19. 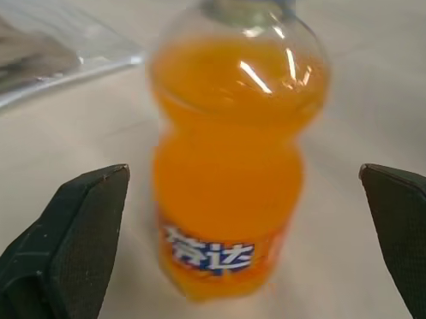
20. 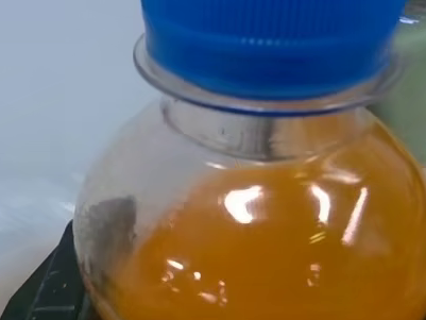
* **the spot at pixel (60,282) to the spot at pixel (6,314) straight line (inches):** 0.4
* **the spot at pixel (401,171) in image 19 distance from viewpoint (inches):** 3.4
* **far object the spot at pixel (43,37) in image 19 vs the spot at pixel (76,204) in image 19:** spot at pixel (43,37) in image 19
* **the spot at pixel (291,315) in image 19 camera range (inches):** 6.2
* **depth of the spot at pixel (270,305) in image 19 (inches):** 6.4
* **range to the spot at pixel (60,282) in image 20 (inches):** 2.6
